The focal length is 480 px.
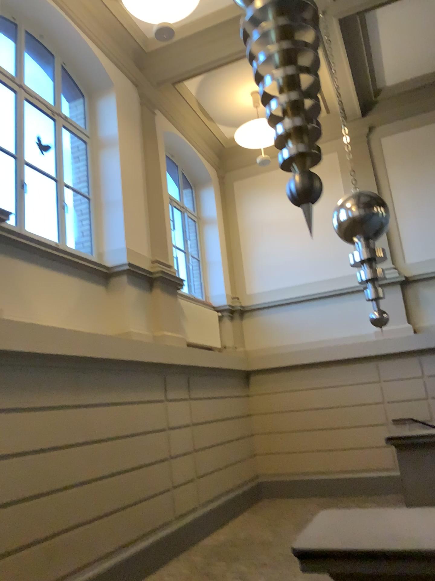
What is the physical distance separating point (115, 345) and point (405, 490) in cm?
308

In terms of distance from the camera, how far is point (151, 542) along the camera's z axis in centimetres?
459

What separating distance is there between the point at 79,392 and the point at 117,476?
893 millimetres

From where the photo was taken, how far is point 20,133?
462 centimetres

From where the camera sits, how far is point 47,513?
3.48m

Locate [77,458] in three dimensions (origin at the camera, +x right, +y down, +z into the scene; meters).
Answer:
(-1.12, 1.39, 3.87)

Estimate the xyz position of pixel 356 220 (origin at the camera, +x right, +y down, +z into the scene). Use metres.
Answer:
(1.44, -0.66, 4.98)

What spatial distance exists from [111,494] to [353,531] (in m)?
3.16

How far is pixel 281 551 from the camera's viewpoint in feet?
14.5

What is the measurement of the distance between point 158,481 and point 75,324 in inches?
70.4

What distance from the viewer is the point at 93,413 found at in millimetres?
4156

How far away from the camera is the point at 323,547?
1497 millimetres

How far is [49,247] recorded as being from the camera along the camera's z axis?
4.61 m

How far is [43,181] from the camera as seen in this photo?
493cm

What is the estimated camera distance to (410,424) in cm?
467

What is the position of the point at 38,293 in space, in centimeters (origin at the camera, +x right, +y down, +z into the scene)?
(-163, 8, 443)
